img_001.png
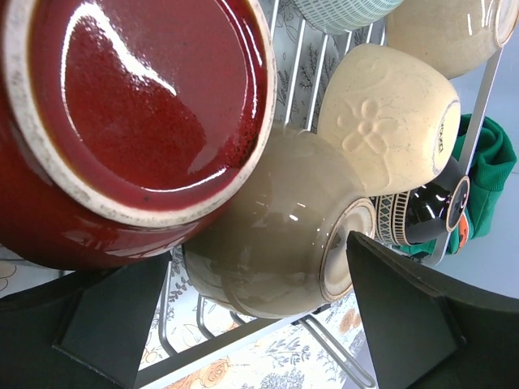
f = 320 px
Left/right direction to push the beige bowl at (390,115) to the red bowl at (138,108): left.
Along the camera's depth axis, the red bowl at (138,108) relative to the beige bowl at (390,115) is closer.
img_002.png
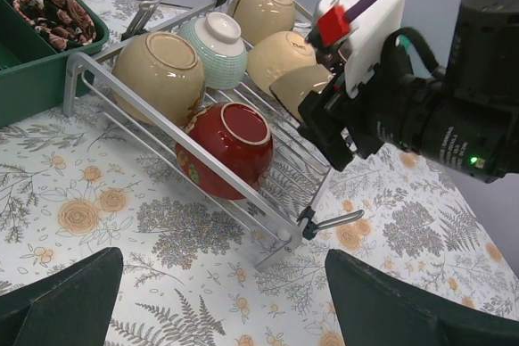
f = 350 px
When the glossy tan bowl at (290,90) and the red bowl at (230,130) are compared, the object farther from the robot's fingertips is the glossy tan bowl.
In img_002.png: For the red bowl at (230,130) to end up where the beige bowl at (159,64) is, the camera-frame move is 7.4 cm to the left, 7.2 cm up and 1.1 cm forward.
